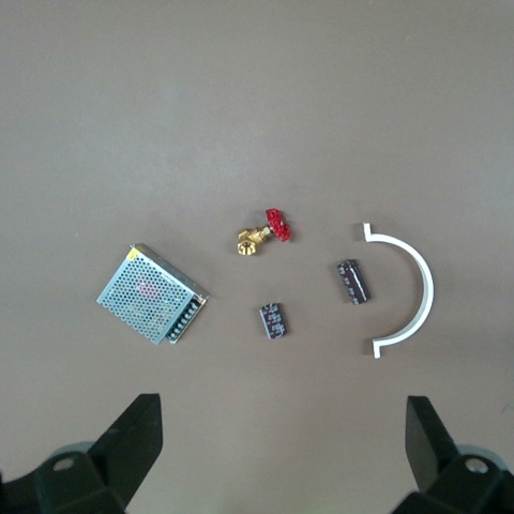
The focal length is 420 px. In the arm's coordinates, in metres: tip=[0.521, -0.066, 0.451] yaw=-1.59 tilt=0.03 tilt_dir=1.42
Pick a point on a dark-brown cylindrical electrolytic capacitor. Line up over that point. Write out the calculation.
Dark-brown cylindrical electrolytic capacitor: at (357, 289)
Spot straight below the gripper: (311, 277)
Gap right in the image: about 0.066 m
Gap up in the image: about -0.017 m
Image right, in the arm's axes = (cos(yaw), sin(yaw)) = (cos(-1.59), sin(-1.59)) = (-0.019, -1.000)
Image up, in the arm's axes = (-sin(yaw), cos(yaw)) = (1.000, -0.019)
Move = gap right * image right + gap up * image up = 0.066 * (-0.019, -1.000) + (-0.017) * (1.000, -0.019) = (-0.018, -0.066) m
Target = tip + move = (0.521, -0.066) + (-0.018, -0.066) = (0.503, -0.132) m
Length of the move = sqrt((-0.018)^2 + (-0.066)^2) = 0.068 m
Already lined up (within 0.02 m)? 0.068 >= 0.02, so no
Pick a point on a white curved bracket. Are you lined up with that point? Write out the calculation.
White curved bracket: at (372, 238)
Spot straight below the gripper: (311, 277)
Gap right in the image: about 0.089 m
Gap up in the image: about 0.057 m
Image right, in the arm's axes = (cos(yaw), sin(yaw)) = (cos(-1.59), sin(-1.59)) = (-0.019, -1.000)
Image up, in the arm's axes = (-sin(yaw), cos(yaw)) = (1.000, -0.019)
Move = gap right * image right + gap up * image up = 0.089 * (-0.019, -1.000) + 0.057 * (1.000, -0.019) = (0.055, -0.090) m
Target = tip + move = (0.521, -0.066) + (0.055, -0.090) = (0.576, -0.156) m
Length of the move = sqrt(0.055^2 + (-0.090)^2) = 0.105 m
Lined up (within 0.02 m)? 0.105 >= 0.02, so no
